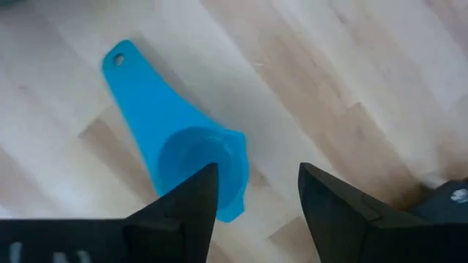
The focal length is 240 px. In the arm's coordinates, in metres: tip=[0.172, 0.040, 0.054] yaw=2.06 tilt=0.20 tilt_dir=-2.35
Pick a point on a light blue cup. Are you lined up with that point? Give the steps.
Light blue cup: pixel (184, 142)
Spot straight below the gripper: (255, 142)
Offset right in the picture ≈ -0.045 m
Offset up in the picture ≈ 0.006 m
Picture right, in the arm's axes = (cos(yaw), sin(yaw)) = (cos(2.06), sin(2.06)) = (-0.470, 0.883)
Picture up, in the arm's axes = (-sin(yaw), cos(yaw)) = (-0.883, -0.470)
Move = offset right × picture right + offset up × picture up = -0.045 × (-0.470, 0.883) + 0.006 × (-0.883, -0.470) = (0.016, -0.043) m
New position = tip + move = (0.172, 0.040) + (0.016, -0.043) = (0.188, -0.003) m
Distance to move = √(0.016² + (-0.043)²) = 0.046 m
Lined up (within 0.02 m)? 0.046 ≥ 0.02, so no
